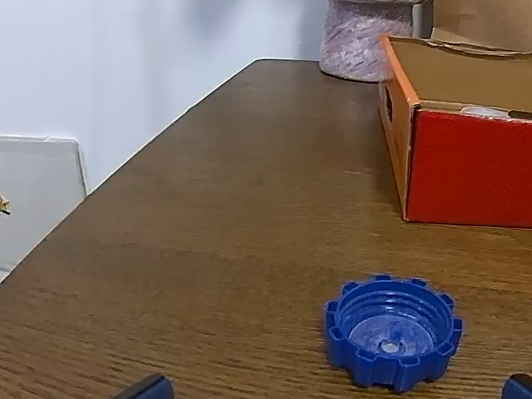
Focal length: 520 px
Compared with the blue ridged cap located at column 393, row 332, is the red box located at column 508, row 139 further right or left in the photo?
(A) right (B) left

(A)

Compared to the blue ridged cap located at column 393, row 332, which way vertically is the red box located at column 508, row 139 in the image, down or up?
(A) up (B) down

(A)

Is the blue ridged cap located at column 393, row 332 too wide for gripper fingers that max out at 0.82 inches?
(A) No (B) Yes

(B)

